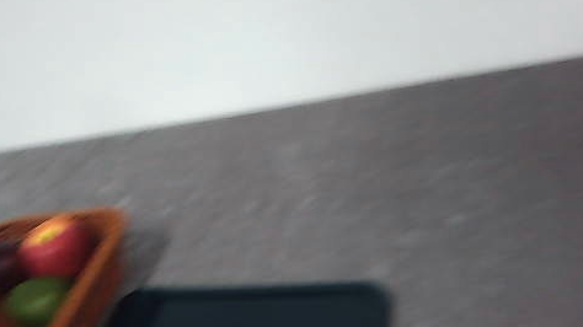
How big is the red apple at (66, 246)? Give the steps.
Physical size ≈ 6.9 cm
Opposite edges: (21, 245), (91, 248)
Size in pixels = √((91 - 21)² + (248 - 245)²) = 70 px
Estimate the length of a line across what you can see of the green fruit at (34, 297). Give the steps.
Physical size ≈ 5.1 cm
Opposite edges: (19, 323), (48, 276)
Size in pixels = √((48 - 19)² + (323 - 276)²) = 55 px
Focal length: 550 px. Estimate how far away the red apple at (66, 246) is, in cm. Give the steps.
Depth = focal length × physical size / size in pixels = 550 × 6.9 / 70 = 54.2 cm
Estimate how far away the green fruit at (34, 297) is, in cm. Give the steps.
Depth = focal length × physical size / size in pixels = 550 × 5.1 / 55 = 51.0 cm
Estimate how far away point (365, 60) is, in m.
0.70
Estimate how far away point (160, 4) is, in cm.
73.3
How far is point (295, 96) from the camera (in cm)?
76.1
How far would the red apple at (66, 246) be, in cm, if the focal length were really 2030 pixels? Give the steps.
Depth = focal length × physical size / size in pixels = 2030 × 6.9 / 70 = 200.1 cm
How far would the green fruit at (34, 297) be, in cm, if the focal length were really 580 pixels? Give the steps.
Depth = focal length × physical size / size in pixels = 580 × 5.1 / 55 = 53.8 cm
